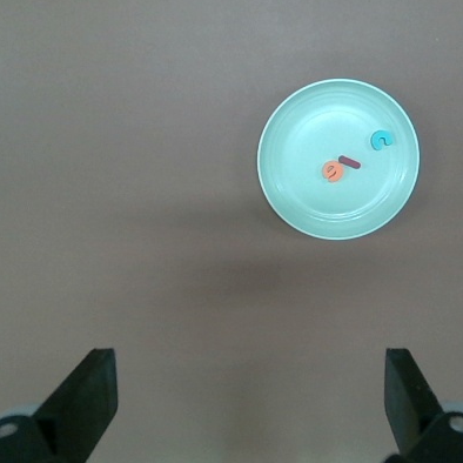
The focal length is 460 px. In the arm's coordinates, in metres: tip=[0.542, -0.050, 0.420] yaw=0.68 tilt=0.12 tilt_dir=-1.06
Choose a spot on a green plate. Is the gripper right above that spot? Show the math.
Green plate: at (301, 181)
Spot straight below the gripper: (279, 168)
Gap right in the picture ≈ 0.028 m
Gap up in the picture ≈ -0.018 m
Picture right, in the arm's axes = (cos(yaw), sin(yaw)) = (cos(0.68), sin(0.68)) = (0.778, 0.629)
Picture up, in the arm's axes = (-sin(yaw), cos(yaw)) = (-0.629, 0.778)
Move = gap right × picture right + gap up × picture up = 0.028 × (0.778, 0.629) + (-0.018) × (-0.629, 0.778) = (0.033, 0.004) m
Goal = tip + move = (0.542, -0.050) + (0.033, 0.004) = (0.575, -0.046) m
Distance to move = √(0.033² + 0.004²) = 0.033 m
Lined up (within 0.02 m)? 0.033 ≥ 0.02, so no
